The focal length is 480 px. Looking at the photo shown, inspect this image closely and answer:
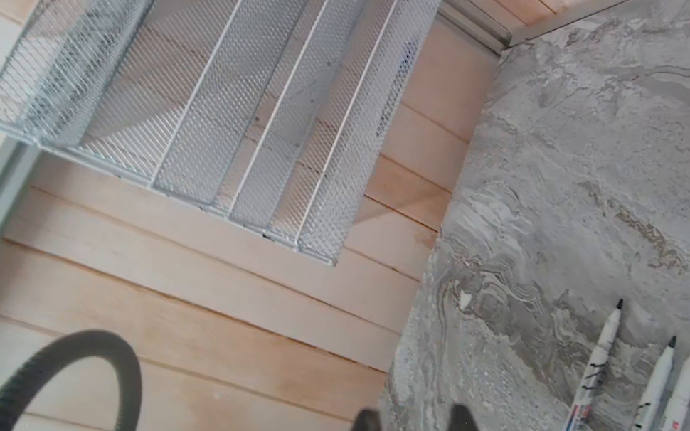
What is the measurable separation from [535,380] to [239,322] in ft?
1.14

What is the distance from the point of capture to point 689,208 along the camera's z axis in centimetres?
28.8

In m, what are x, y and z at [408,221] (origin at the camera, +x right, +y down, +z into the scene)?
(0.088, 0.005, 0.634)

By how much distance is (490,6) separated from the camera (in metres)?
0.59

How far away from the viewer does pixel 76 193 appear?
21.21 inches

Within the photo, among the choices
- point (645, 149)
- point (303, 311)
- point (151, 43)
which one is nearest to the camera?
point (645, 149)

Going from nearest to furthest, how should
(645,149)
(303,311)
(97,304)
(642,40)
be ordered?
(645,149), (642,40), (97,304), (303,311)

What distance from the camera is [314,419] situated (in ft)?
2.05

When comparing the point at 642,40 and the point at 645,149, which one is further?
the point at 642,40

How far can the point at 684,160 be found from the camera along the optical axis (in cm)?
30.3

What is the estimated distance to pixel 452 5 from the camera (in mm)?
603

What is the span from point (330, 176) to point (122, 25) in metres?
0.23

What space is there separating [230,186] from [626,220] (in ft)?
1.25

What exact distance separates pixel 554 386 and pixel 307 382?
34.0 centimetres

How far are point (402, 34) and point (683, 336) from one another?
0.38m

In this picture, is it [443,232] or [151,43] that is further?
[443,232]

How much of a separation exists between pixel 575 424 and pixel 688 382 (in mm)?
84

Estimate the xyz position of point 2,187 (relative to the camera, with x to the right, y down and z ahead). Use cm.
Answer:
(-31.4, -2.9, 50.2)

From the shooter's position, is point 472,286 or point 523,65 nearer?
point 472,286

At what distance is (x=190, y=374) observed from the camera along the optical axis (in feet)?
1.91

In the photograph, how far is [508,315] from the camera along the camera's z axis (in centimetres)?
42.6

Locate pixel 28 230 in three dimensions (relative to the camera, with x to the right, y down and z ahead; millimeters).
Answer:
(-308, 10, 532)

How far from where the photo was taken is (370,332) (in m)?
0.63
